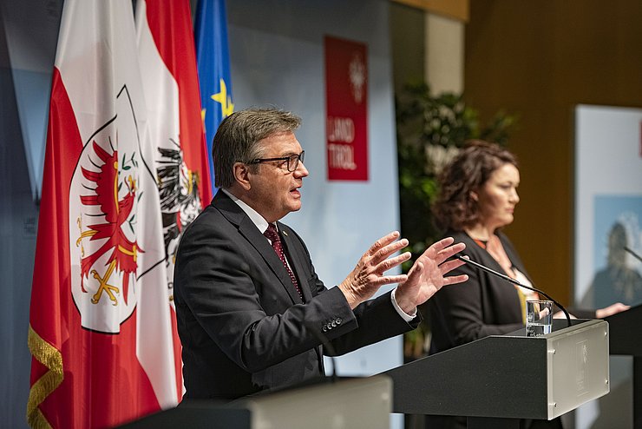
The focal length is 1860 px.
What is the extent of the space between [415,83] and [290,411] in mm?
9445

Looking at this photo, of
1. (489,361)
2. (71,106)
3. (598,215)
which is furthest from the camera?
(598,215)

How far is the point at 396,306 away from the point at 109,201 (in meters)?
1.83

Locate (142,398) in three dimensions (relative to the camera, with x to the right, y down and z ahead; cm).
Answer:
(-66, 68, 694)

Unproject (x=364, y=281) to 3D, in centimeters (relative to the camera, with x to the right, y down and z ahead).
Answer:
(12, 18, 491)

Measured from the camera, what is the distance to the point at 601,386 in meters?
5.35

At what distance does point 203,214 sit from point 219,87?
120 inches

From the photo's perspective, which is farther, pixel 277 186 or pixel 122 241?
pixel 122 241

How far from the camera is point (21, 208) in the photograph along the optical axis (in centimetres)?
693

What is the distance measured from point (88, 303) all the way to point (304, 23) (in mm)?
4212

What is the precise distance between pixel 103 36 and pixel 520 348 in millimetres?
2719

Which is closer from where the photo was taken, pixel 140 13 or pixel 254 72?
pixel 140 13

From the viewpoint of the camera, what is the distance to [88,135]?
6676 millimetres

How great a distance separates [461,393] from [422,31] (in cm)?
928

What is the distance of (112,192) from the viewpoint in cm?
674

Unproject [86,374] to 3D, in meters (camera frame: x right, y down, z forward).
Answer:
(-0.82, 0.56, 6.52)

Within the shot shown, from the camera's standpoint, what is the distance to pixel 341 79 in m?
11.1

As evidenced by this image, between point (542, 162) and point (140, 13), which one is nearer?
point (140, 13)

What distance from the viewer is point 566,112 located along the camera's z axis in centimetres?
1365

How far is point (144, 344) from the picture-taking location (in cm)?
704

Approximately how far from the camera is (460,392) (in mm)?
4734

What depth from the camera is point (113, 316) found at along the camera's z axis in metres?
6.69

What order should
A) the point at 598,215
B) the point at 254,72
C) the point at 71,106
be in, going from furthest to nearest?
the point at 598,215, the point at 254,72, the point at 71,106
